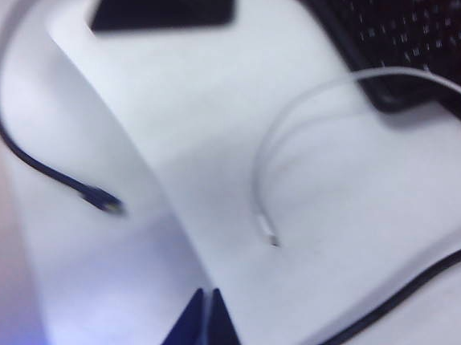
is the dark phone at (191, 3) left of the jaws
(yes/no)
Yes.

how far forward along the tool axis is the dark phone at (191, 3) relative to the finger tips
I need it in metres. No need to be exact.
The dark phone at (191, 3) lies ahead of the gripper tips, along the gripper axis, by 0.39 m.

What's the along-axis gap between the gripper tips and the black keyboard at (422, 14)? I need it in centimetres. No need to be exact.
Along where the gripper points, the separation between its tips and the black keyboard at (422, 14) is 28 cm.

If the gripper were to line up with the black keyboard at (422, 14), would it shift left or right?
Aligning the TCP with the black keyboard at (422, 14) requires a shift to the right.

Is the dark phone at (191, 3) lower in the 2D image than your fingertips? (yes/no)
No.

